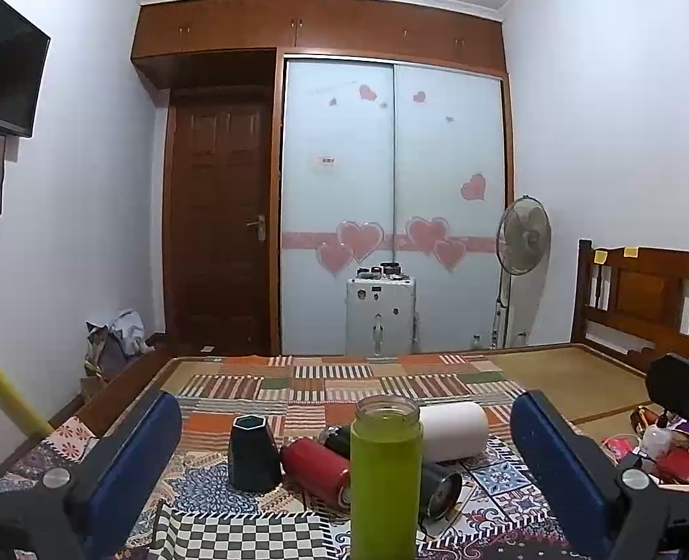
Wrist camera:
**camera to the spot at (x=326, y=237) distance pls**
2.38 m

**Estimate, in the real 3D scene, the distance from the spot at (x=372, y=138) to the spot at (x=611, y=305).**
1.65 m

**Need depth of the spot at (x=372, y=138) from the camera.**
2.33 m

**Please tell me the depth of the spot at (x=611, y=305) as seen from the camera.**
1.50 m

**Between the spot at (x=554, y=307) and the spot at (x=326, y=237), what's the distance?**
1.40 m

